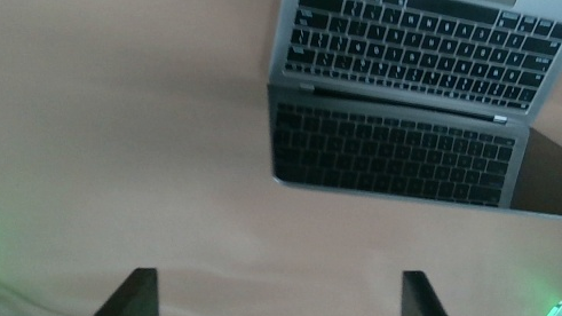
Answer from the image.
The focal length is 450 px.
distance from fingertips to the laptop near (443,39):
33.6 cm.
